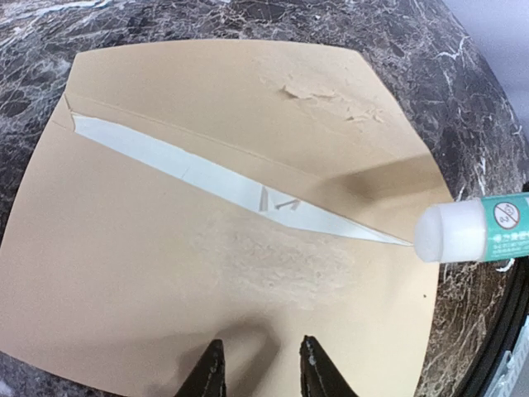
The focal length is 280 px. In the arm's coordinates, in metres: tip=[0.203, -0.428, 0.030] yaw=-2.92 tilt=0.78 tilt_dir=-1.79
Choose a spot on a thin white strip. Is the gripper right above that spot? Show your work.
Thin white strip: at (207, 175)
Where the gripper would land: (253, 343)
Error right in the picture ~ -0.019 m
Error up in the picture ~ 0.067 m
Picture right, in the arm's axes = (cos(yaw), sin(yaw)) = (cos(-2.92), sin(-2.92)) = (-0.976, -0.220)
Picture up, in the arm's axes = (-sin(yaw), cos(yaw)) = (0.220, -0.976)
Move = error right * picture right + error up * picture up = -0.019 * (-0.976, -0.220) + 0.067 * (0.220, -0.976) = (0.033, -0.061) m
Goal = tip + move = (0.203, -0.428) + (0.033, -0.061) = (0.236, -0.489) m
Length of the move = sqrt(0.033**2 + (-0.061)**2) = 0.069 m
Lined up (within 0.02 m)? 0.069 >= 0.02, so no
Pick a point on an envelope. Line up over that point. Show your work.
Envelope: at (230, 190)
Where the gripper would land: (253, 343)
Error right in the picture ~ -0.010 m
Error up in the picture ~ 0.062 m
Picture right, in the arm's axes = (cos(yaw), sin(yaw)) = (cos(-2.92), sin(-2.92)) = (-0.976, -0.220)
Picture up, in the arm's axes = (-sin(yaw), cos(yaw)) = (0.220, -0.976)
Move = error right * picture right + error up * picture up = -0.010 * (-0.976, -0.220) + 0.062 * (0.220, -0.976) = (0.023, -0.058) m
Goal = tip + move = (0.203, -0.428) + (0.023, -0.058) = (0.226, -0.486) m
Length of the move = sqrt(0.023**2 + (-0.058)**2) = 0.062 m
Lined up before moving (within 0.02 m)? 0.062 >= 0.02, so no
